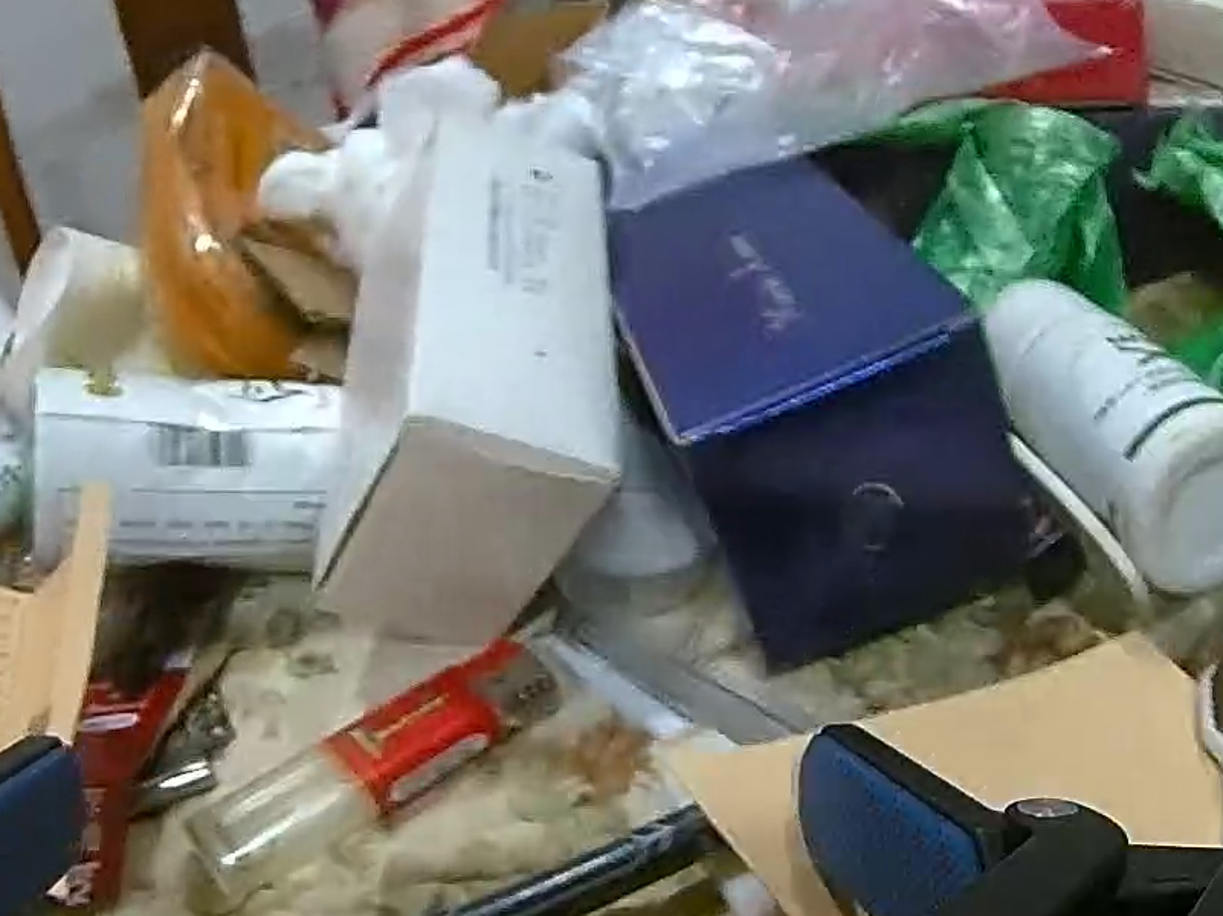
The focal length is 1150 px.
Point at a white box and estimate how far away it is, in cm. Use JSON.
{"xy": [480, 429], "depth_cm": 20.7}
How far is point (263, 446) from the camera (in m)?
0.273
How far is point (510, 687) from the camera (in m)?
0.228
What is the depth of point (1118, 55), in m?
0.278
